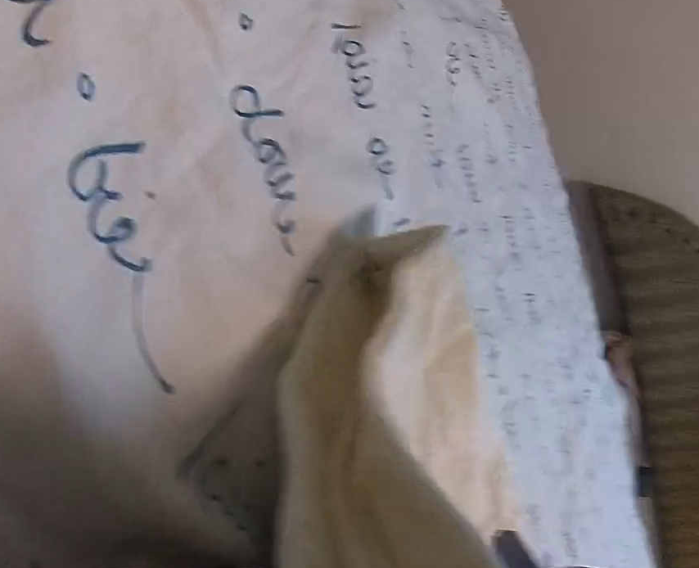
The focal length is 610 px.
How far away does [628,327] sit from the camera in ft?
4.907

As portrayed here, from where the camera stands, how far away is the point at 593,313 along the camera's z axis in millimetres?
718

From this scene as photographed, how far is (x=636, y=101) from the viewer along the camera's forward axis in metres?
1.335

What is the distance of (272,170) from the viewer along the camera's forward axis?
176 millimetres

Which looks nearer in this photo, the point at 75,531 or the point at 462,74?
the point at 75,531

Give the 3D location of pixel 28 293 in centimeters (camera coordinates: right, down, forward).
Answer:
(-5.7, -0.1, 9.8)

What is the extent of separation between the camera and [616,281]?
57.94 inches

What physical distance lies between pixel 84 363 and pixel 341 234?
114 mm

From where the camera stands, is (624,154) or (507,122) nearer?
(507,122)

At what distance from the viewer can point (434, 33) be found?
33.1 centimetres

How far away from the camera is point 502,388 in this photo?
0.344 metres

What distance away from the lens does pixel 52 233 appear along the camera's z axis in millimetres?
105

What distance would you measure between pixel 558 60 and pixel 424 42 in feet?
4.063

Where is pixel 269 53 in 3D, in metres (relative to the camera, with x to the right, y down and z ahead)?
(-0.026, -0.073, 0.183)

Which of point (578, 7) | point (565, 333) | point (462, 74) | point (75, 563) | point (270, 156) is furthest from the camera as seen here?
point (578, 7)

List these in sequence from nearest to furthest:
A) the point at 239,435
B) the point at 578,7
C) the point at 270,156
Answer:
1. the point at 239,435
2. the point at 270,156
3. the point at 578,7

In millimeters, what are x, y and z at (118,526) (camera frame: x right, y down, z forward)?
(-47, 46, 108)

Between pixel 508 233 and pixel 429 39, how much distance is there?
0.157 metres

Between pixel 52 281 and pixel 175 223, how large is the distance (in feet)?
0.126

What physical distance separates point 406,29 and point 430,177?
0.257ft

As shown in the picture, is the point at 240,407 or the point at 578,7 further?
the point at 578,7

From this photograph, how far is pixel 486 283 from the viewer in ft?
1.143

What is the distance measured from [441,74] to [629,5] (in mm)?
1239
